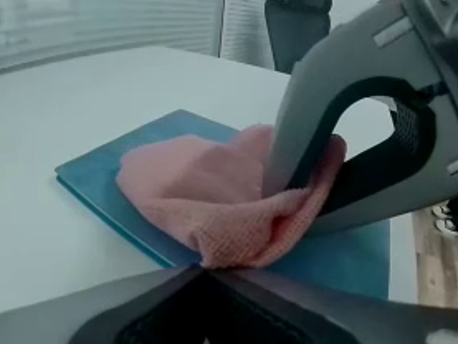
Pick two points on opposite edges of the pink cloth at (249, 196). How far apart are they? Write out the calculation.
Real size ≈ 11.1 cm
Edges: (128, 196), (326, 196)
Size in the image = 326 - 128 = 198 px
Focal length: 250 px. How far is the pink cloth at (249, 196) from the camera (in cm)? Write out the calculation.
Distance = focal length × real size / size in the image = 250 × 11.1 / 198 = 14.0 cm
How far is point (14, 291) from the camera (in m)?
0.100
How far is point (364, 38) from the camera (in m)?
0.083
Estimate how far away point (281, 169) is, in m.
0.122
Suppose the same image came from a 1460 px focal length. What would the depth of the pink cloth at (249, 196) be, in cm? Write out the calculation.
Distance = focal length × real size / size in the image = 1460 × 11.1 / 198 = 81.8 cm
